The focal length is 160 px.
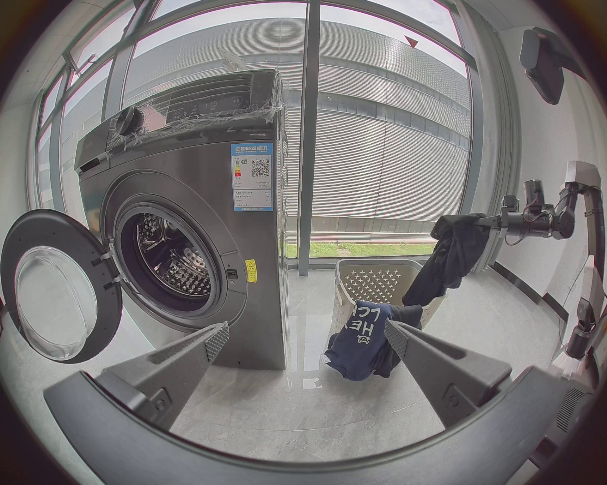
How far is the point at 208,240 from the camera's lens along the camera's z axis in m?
0.29

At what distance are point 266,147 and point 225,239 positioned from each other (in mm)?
176

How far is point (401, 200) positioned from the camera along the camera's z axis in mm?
1093

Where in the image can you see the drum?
(167, 259)

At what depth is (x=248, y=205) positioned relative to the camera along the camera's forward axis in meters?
0.26

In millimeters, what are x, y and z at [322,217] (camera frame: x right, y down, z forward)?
(131, -169, 1097)

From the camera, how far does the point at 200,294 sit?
441 millimetres

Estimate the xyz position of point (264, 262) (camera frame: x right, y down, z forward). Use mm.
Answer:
(-75, 39, 305)

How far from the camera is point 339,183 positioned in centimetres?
100.8

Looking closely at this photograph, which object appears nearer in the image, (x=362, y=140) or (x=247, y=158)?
(x=247, y=158)

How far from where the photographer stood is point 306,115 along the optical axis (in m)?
0.70

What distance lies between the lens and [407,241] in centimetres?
127.4

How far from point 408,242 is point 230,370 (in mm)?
1503

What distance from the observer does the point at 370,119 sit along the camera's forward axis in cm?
83.9

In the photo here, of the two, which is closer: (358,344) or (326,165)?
(358,344)

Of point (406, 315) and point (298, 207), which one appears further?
point (298, 207)

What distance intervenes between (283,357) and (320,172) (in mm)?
967

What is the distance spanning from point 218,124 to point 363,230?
3.731 feet
